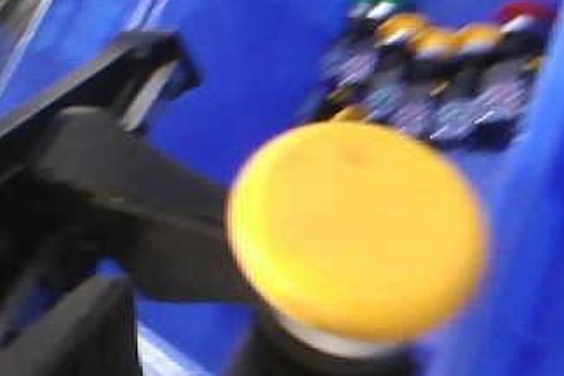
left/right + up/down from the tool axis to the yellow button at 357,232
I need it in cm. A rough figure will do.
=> Left 0 cm, up 1 cm.
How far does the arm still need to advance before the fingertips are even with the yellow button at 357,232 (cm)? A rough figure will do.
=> 1 cm.
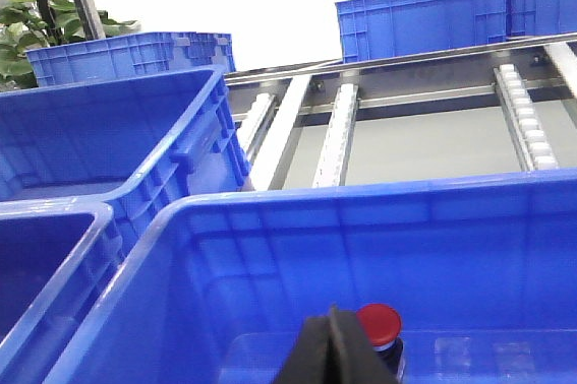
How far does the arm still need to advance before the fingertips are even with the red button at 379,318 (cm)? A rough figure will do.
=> 24 cm.
